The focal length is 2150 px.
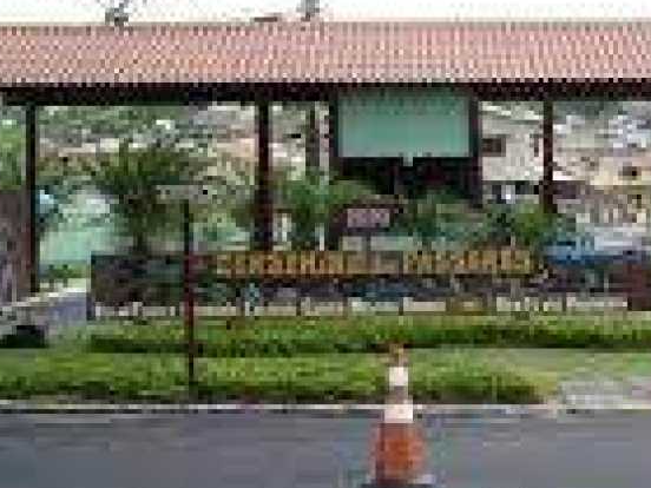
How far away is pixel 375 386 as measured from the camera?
18625 millimetres

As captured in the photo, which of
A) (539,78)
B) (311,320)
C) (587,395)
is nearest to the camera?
(587,395)

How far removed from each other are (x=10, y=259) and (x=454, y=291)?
573cm

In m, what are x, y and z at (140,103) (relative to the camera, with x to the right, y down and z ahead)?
(-2.92, -2.23, 34.14)

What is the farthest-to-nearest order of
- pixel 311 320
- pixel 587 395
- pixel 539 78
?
pixel 539 78 > pixel 311 320 > pixel 587 395

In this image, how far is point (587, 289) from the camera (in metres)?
28.1

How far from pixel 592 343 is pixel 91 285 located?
738 centimetres

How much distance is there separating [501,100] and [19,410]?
17.0 m

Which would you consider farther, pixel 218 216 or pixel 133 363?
pixel 218 216

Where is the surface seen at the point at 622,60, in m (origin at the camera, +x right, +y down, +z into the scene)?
(4.51, -2.79, 32.47)

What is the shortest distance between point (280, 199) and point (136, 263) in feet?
11.8

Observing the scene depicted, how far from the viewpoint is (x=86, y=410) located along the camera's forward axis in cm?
1856

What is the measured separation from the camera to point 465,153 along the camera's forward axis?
1317 inches

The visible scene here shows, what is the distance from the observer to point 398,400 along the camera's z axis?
540 inches

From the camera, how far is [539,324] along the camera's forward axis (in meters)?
24.1

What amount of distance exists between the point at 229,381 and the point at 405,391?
5260 mm

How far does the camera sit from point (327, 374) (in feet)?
62.7

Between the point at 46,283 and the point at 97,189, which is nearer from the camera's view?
the point at 97,189

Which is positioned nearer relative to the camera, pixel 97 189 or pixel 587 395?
pixel 587 395

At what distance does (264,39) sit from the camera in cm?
3394

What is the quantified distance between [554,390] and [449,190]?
51.3 feet

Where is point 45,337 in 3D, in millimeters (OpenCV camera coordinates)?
(-3085, 1032, 23851)

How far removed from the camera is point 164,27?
34724 mm
